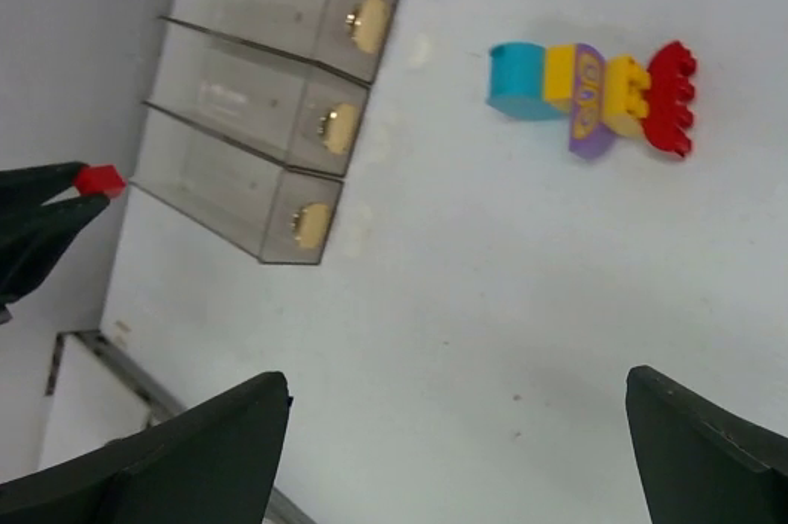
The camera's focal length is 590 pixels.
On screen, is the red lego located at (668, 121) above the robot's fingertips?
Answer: Yes.
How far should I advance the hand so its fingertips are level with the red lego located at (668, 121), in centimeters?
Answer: The red lego located at (668, 121) is 21.5 cm ahead.
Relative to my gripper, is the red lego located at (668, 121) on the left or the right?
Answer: Right, as far as I can tell.
